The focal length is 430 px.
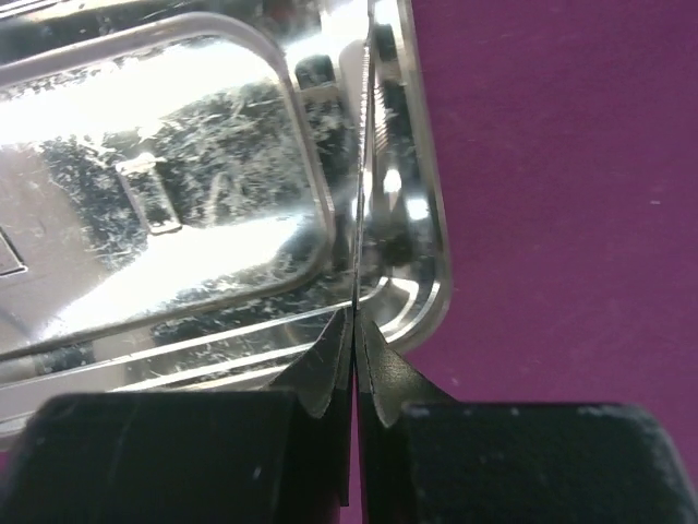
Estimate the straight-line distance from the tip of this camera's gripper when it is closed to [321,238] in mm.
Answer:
32

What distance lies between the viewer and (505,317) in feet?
0.584

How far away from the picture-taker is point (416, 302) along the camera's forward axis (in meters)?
0.166

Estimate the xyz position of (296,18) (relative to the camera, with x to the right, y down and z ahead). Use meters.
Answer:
(-0.018, -0.073, 0.124)

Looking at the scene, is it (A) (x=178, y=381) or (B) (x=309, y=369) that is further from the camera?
(A) (x=178, y=381)

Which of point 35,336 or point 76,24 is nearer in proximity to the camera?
point 76,24

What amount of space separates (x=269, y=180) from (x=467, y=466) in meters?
0.128

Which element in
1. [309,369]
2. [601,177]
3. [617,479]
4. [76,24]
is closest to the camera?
[617,479]

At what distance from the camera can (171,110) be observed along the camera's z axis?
133 millimetres

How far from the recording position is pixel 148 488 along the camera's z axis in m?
0.030

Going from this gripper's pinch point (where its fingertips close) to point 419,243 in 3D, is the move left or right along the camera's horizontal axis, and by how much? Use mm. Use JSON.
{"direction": "right", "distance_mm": 24}

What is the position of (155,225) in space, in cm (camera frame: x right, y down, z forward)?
(-7.1, -1.5, 14.9)

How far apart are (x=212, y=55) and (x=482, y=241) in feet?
0.363

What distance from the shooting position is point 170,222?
149mm

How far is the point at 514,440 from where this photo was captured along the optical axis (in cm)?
3.2

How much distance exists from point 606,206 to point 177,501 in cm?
17.1

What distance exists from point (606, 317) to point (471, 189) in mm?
87

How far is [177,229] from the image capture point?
0.493 ft

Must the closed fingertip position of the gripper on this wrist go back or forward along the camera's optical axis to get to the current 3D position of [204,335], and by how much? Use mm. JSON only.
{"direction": "forward", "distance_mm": 22}

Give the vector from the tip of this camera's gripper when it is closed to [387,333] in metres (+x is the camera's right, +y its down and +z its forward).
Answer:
(0.013, 0.008, 0.021)

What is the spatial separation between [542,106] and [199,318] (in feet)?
0.477

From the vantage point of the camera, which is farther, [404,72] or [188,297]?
[188,297]

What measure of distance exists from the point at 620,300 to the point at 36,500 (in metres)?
0.199

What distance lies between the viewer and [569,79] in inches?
5.39

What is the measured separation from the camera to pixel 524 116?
0.464 feet

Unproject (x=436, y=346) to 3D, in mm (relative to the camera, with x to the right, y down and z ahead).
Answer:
(34, 33, 183)

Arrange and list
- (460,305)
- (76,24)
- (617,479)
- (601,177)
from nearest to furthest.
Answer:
(617,479), (76,24), (601,177), (460,305)
